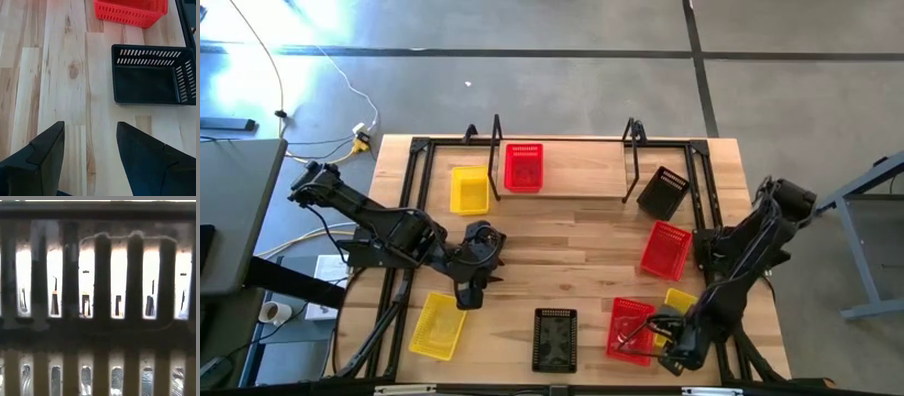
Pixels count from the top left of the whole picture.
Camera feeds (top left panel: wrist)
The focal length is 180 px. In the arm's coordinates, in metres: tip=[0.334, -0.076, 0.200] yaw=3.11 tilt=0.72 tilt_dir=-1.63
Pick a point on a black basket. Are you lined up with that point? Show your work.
Black basket: pixel (153, 81)
Where the gripper would land, going straight down: (80, 154)
Offset right in the image ≈ 0.150 m
Offset up in the image ≈ 0.144 m
Image right, in the arm's axes = (cos(yaw), sin(yaw)) = (cos(3.11), sin(3.11)) = (-1.000, 0.032)
Image up, in the arm's axes = (-sin(yaw), cos(yaw)) = (-0.032, -1.000)
Move = offset right × image right + offset up × image up = 0.150 × (-1.000, 0.032) + 0.144 × (-0.032, -1.000) = (-0.155, -0.139) m
Goal = tip + move = (0.334, -0.076) + (-0.155, -0.139) = (0.179, -0.215) m
Length of the move = √((-0.155)² + (-0.139)²) = 0.208 m
Lined up (within 0.02 m)? 0.208 ≥ 0.02, so no
